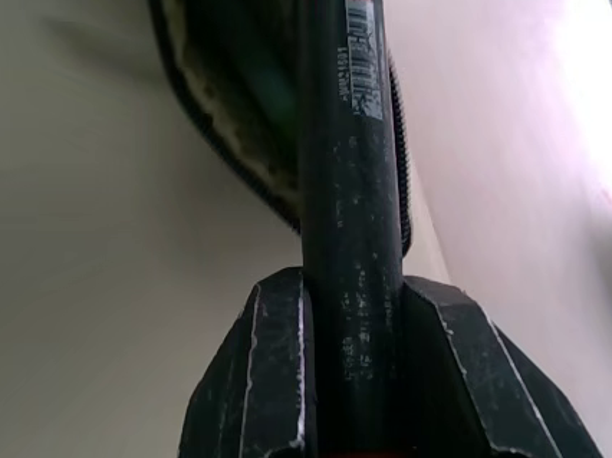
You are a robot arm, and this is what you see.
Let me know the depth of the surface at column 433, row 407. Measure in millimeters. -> 72 millimeters
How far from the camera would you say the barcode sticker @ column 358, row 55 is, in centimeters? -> 10.6 centimeters
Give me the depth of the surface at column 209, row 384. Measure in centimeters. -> 6.6 centimeters
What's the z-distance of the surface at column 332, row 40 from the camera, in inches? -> 4.2 inches
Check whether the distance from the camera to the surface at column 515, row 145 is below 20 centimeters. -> nope
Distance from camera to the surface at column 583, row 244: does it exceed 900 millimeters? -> nope
